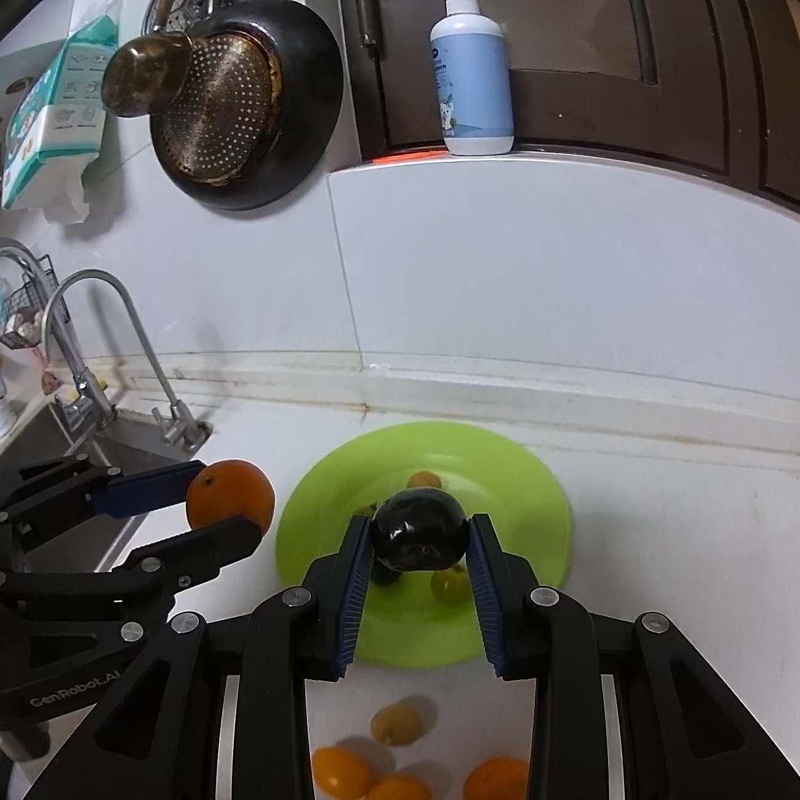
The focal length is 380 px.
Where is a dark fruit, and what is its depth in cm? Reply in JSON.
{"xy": [418, 528], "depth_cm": 11.1}
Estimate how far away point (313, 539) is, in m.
0.27
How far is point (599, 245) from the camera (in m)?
0.25
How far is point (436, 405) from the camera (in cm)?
38.7
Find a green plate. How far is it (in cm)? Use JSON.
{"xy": [493, 476], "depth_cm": 30.7}
